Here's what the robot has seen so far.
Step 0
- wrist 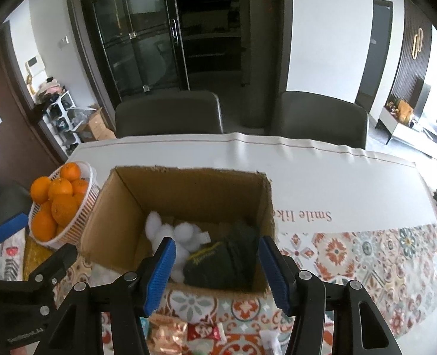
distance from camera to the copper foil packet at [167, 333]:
19.2cm.
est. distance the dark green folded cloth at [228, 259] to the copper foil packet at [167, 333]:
15.8cm.
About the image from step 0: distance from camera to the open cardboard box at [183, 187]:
26.5cm.
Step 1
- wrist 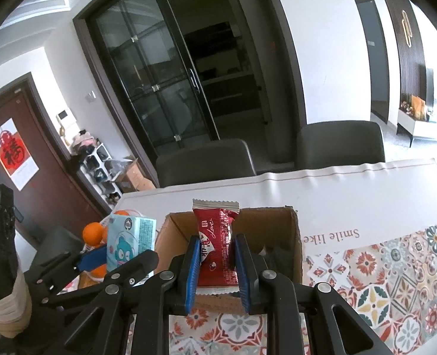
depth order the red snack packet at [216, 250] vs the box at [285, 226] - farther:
The box.
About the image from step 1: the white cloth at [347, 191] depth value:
42.6cm.
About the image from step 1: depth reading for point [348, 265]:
27.6cm.
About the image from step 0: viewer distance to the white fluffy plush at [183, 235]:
26.8cm.
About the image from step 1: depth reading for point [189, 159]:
64.7cm.
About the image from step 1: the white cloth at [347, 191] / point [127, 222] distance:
53.0cm.
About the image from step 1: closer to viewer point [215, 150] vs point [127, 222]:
Point [127, 222].
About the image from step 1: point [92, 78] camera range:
118.4cm.
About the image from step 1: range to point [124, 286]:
9.4cm.
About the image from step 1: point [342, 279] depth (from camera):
26.1cm.
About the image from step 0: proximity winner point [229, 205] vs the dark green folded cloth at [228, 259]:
The dark green folded cloth at [228, 259].
